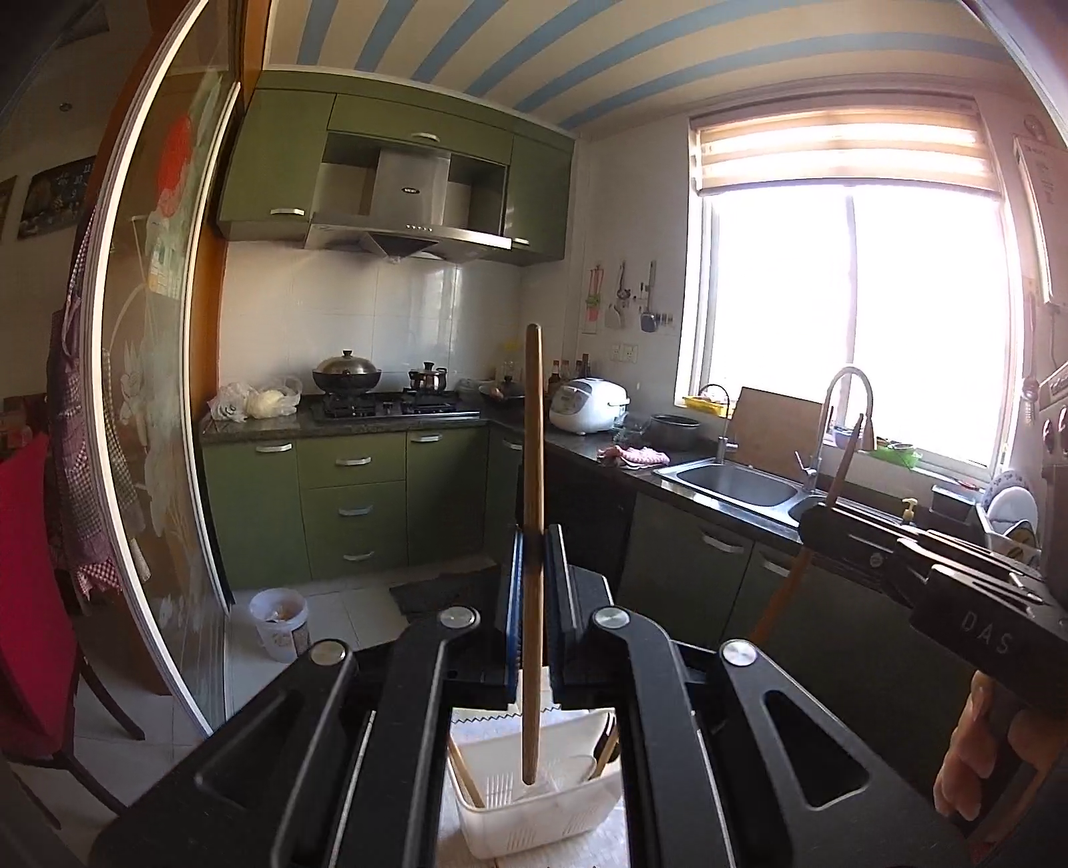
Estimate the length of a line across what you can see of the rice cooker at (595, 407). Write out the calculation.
True span ≈ 30.4 cm
Edge pixels: (552, 397), (624, 415)
Span in pixels = sqrt((624 - 552)^2 + (415 - 397)^2) = 74 px
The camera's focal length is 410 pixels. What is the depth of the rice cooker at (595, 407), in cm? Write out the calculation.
Distance from the camera = focal length * true span / span in pixels = 410 * 30.4 / 74 = 168.4 cm
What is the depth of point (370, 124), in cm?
132.4
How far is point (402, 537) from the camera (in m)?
1.753
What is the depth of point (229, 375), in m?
1.592
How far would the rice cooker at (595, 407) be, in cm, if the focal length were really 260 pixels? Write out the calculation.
Distance from the camera = focal length * true span / span in pixels = 260 * 30.4 / 74 = 106.8 cm
